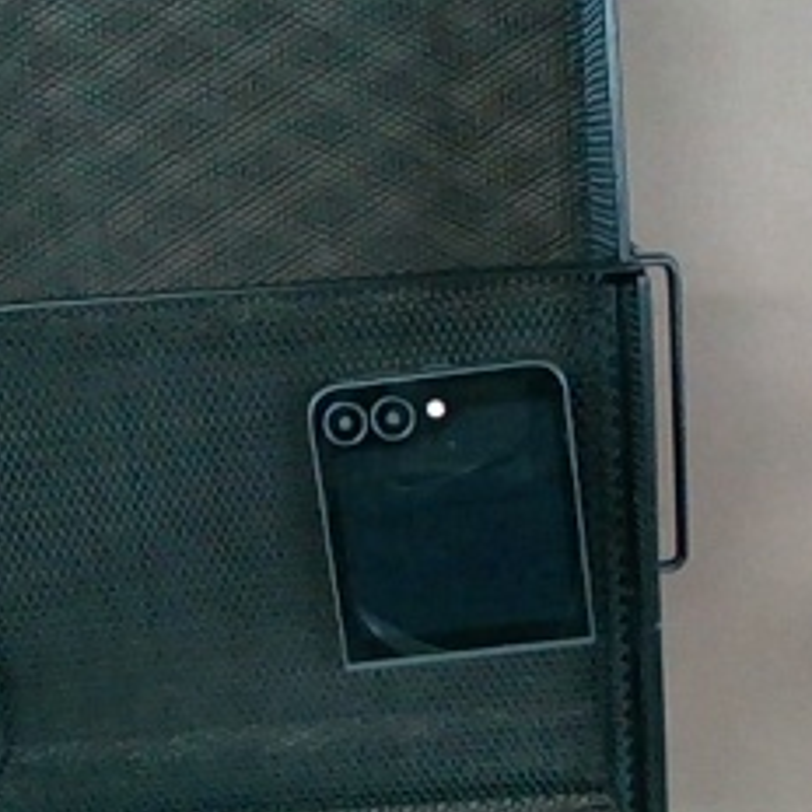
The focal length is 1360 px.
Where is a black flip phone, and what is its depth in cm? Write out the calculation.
Position in the image: (446, 509)
Opposite edges: (436, 375), (469, 653)
Apparent span = sqrt((469 - 436)**2 + (653 - 375)**2) = 280 px
Real span ~ 8.0 cm
Distance = focal length * real span / apparent span = 1360 * 8.0 / 280 = 38.9 cm
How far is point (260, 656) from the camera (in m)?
0.526
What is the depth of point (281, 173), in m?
0.492
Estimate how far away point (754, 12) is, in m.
0.484
